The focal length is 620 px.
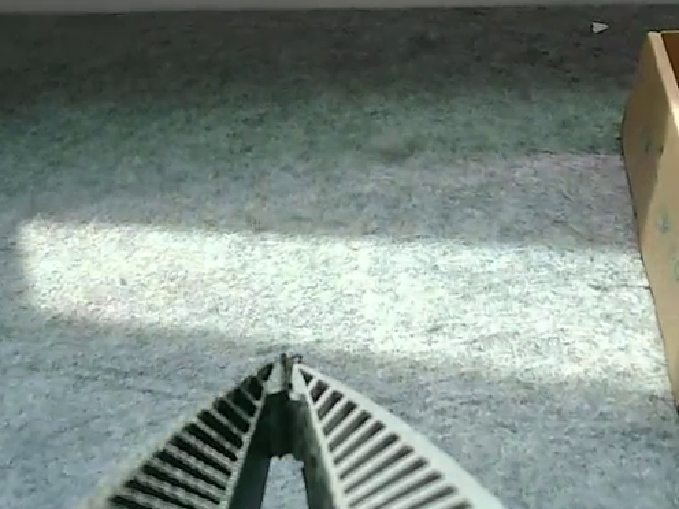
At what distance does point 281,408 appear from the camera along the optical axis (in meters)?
0.122

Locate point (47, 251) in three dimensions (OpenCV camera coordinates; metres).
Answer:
(-0.135, -0.002, 0.283)

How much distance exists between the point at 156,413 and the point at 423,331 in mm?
102

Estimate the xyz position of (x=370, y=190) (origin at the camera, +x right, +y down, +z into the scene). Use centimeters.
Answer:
(1.5, -3.0, 29.3)

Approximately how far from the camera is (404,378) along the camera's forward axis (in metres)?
0.219

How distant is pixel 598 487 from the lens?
0.187 metres

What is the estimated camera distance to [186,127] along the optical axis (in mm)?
344

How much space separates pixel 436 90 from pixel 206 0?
19.5 centimetres

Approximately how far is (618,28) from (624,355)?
9.42 inches

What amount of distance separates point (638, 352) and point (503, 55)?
0.210 m

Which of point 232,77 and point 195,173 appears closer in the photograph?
point 195,173

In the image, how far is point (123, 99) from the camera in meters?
0.371

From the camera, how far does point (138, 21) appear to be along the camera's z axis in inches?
17.44

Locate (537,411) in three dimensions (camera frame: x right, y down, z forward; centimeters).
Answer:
(6.6, 5.2, 20.6)

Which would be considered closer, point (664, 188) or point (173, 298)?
point (664, 188)

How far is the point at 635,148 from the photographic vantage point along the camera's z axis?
0.895 ft

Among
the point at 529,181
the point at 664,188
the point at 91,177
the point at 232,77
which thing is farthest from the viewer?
the point at 232,77

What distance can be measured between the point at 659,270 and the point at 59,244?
0.253 metres

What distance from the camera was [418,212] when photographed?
0.915ft

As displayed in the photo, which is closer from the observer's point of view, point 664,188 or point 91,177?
point 664,188

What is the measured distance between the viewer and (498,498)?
0.613 feet

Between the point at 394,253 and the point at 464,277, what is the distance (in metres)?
0.031

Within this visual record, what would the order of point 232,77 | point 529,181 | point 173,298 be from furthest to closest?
point 232,77 > point 529,181 > point 173,298
